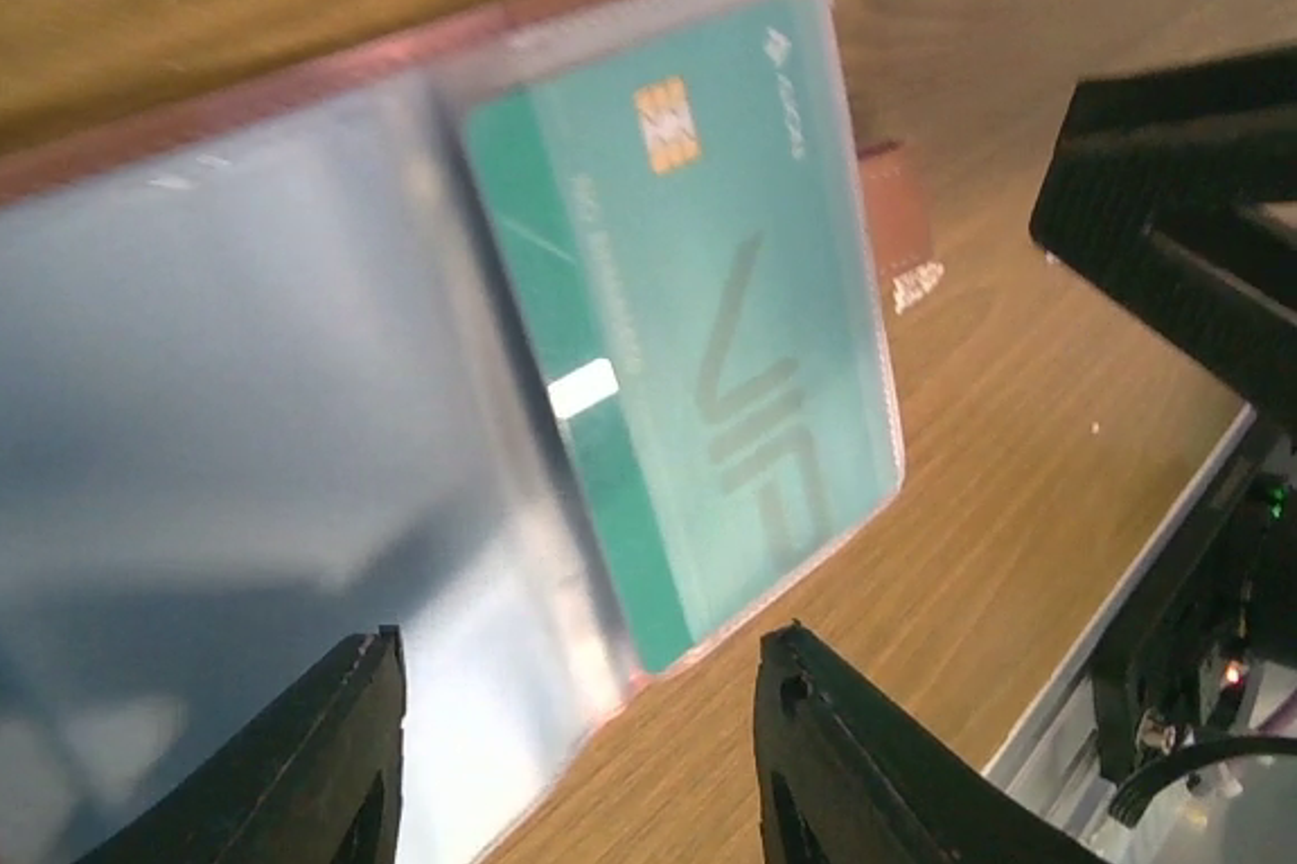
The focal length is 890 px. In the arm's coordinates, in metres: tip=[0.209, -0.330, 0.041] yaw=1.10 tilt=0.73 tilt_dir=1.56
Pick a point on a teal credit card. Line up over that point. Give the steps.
Teal credit card: pixel (668, 183)
Going straight down, the gripper lands at: (460, 613)
Error right in the picture ≈ 0.027 m
Error up in the picture ≈ 0.054 m
Picture right, in the arm's axes = (cos(yaw), sin(yaw)) = (cos(1.10), sin(1.10)) = (0.454, 0.891)
Picture up, in the arm's axes = (-sin(yaw), cos(yaw)) = (-0.891, 0.454)
Move = error right × picture right + error up × picture up = 0.027 × (0.454, 0.891) + 0.054 × (-0.891, 0.454) = (-0.036, 0.049) m
Goal = tip + move = (0.209, -0.330) + (-0.036, 0.049) = (0.173, -0.281) m
Distance to move = √((-0.036)² + 0.049²) = 0.061 m
Lined up already (within 0.02 m)? 0.061 ≥ 0.02, so no
